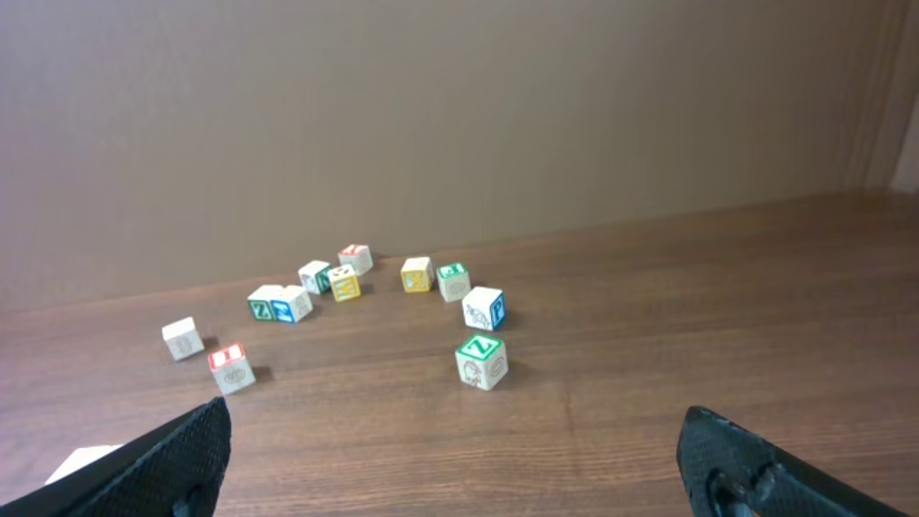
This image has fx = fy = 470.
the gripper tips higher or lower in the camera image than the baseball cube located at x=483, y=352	Lower.
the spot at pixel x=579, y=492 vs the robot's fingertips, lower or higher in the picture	Lower.
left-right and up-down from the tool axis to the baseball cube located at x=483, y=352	2.1 cm right, 15.2 cm down.
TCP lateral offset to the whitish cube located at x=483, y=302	2.4 cm right.
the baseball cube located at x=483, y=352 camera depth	37.1 cm.
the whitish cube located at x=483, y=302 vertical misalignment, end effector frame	15.1 cm down.
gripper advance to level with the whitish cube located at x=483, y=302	31.4 cm.
